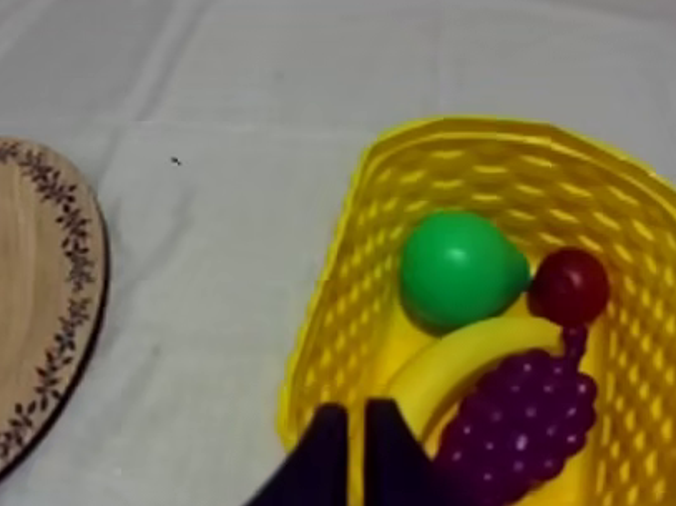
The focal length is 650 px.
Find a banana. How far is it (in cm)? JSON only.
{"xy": [462, 369], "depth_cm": 32.9}
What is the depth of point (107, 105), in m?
0.481
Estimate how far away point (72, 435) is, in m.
0.338
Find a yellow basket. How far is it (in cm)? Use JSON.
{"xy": [668, 261], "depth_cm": 32.5}
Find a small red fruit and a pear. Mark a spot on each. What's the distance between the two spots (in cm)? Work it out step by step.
Small red fruit: at (572, 286), depth ≈ 35.2 cm
Pear: at (459, 269), depth ≈ 34.1 cm
Difference across the image ≈ 6.6 cm
Depth difference = 35.2 - 34.1 = 1.1 cm
Total distance = sqrt(difference across the image^2 + depth difference^2) = sqrt(6.6^2 + 1.1^2) = 6.7 cm
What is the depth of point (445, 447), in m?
0.303
